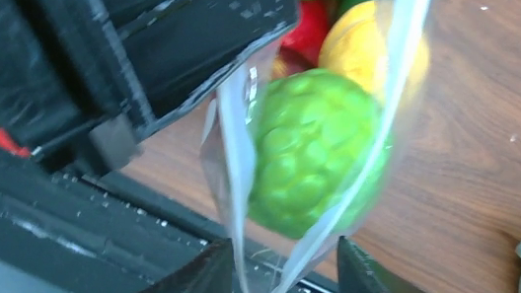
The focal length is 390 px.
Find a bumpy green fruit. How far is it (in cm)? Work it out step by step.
Position in the image: (317, 120)
Endpoints: (269, 228), (336, 75)
Apparent span = sqrt((336 - 269)^2 + (228 - 75)^2) = 167 px
Real span ≈ 6.9 cm
Distance = focal length * real span / apparent span = 390 * 6.9 / 167 = 16.1 cm
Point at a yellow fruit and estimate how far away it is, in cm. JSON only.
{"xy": [354, 45], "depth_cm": 19.4}
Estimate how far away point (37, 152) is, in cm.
7.0
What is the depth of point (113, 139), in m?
0.084
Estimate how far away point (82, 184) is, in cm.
36.1
